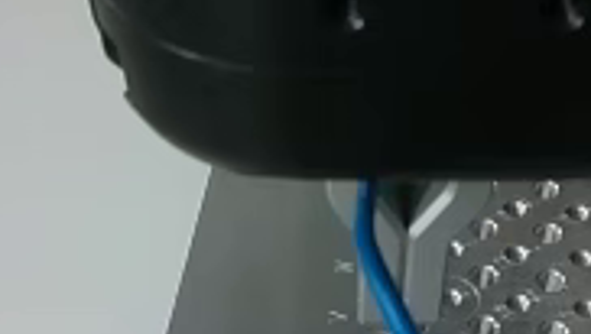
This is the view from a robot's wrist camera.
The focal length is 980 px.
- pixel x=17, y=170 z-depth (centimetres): 34
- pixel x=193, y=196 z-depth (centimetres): 33
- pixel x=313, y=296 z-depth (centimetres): 29
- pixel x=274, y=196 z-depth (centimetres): 33
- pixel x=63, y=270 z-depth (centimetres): 31
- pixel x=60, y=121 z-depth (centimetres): 36
